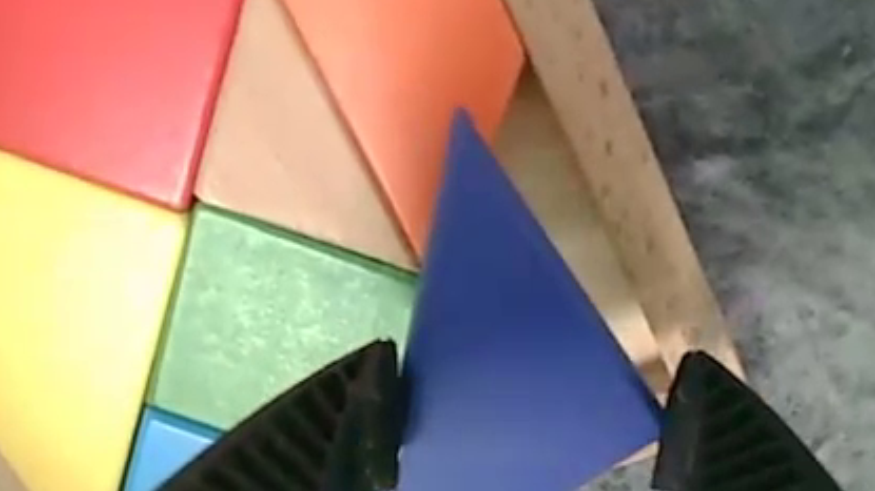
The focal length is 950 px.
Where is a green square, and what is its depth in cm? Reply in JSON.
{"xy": [273, 304], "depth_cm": 13.6}
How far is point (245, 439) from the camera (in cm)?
10.3
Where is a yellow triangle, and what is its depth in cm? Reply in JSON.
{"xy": [28, 277], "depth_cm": 14.0}
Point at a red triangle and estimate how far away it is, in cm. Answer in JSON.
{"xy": [47, 13], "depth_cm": 12.5}
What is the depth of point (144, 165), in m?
0.131
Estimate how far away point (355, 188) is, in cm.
12.8
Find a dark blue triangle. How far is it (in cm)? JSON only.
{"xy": [530, 399], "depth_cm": 11.8}
